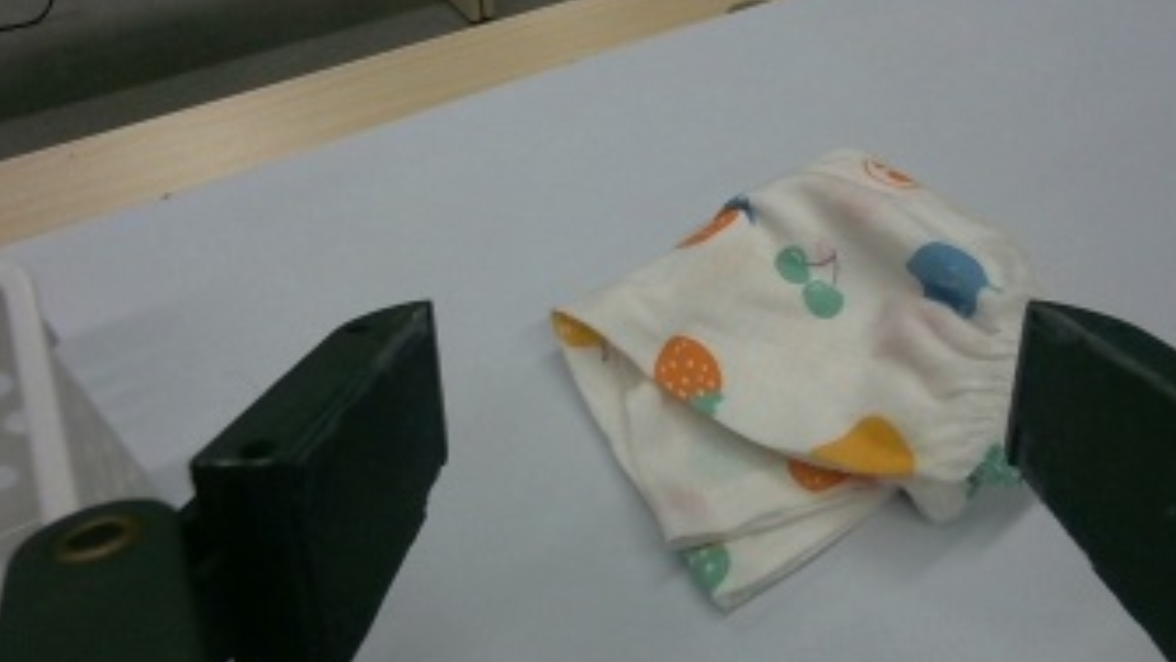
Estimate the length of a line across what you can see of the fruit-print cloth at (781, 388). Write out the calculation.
Real size ≈ 14.4 cm
Edges: (623, 468), (1027, 266)
Apparent size = sqrt((1027 - 623)^2 + (468 - 266)^2) = 452 px
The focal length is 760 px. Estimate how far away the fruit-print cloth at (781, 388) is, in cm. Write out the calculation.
Depth = focal length * real size / apparent size = 760 * 14.4 / 452 = 24.2 cm
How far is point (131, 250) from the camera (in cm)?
29.4
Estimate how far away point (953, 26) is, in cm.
44.4
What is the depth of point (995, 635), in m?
0.208
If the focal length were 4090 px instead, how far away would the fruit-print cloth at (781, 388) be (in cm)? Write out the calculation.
Depth = focal length * real size / apparent size = 4090 * 14.4 / 452 = 130.3 cm
